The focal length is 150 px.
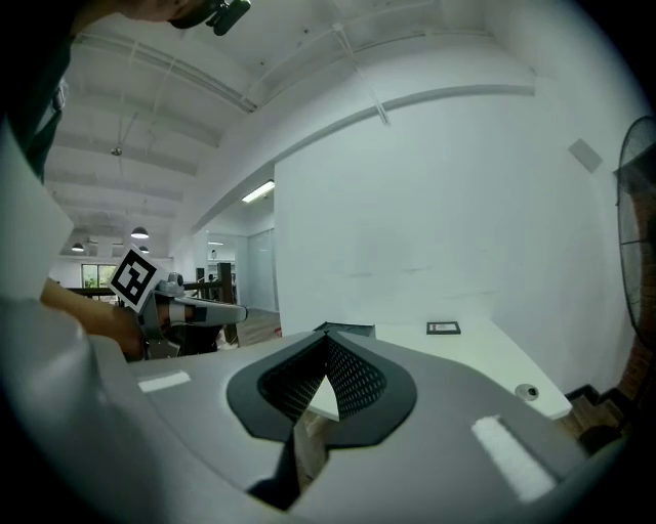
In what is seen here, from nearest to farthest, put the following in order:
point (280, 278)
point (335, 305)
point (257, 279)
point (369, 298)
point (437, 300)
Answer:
point (437, 300) → point (369, 298) → point (335, 305) → point (280, 278) → point (257, 279)

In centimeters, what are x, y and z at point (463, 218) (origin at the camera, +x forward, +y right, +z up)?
(58.6, 64.1, 18.7)

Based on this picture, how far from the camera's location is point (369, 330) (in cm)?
58.8

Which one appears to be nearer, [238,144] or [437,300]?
[437,300]

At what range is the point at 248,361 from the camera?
6.4 cm

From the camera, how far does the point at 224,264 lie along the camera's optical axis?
1.85 meters

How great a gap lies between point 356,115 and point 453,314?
4.386 feet

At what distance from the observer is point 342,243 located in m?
0.91

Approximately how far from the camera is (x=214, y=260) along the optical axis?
3.94 meters

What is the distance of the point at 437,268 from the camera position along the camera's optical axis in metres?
0.65

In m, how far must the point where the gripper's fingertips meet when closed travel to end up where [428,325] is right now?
0.76

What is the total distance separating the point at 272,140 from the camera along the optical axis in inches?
49.41

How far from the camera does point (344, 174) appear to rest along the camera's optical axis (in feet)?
2.98

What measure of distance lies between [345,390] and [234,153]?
260.5 centimetres

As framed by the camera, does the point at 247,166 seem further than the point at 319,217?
Yes

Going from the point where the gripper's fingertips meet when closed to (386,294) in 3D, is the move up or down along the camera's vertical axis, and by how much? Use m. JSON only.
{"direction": "down", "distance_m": 0.139}

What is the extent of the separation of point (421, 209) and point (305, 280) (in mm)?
821

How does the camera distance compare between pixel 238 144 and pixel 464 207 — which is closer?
pixel 464 207

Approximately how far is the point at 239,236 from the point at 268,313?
2475 millimetres

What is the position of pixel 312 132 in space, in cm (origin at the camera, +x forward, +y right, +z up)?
(99.7, -12.8, 96.6)

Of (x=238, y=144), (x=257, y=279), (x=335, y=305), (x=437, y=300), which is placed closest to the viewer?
(x=437, y=300)

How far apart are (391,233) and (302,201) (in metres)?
0.66

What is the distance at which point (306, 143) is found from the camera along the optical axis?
1.08 m

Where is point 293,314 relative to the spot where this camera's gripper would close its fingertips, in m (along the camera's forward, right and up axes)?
(0.989, -0.254, -0.371)

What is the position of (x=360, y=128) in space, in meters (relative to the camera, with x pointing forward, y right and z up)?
(0.852, 0.212, 0.872)

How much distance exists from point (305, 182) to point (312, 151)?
0.866 feet

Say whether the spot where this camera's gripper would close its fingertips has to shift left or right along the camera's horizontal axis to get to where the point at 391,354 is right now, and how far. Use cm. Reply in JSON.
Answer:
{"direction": "right", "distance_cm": 4.1}
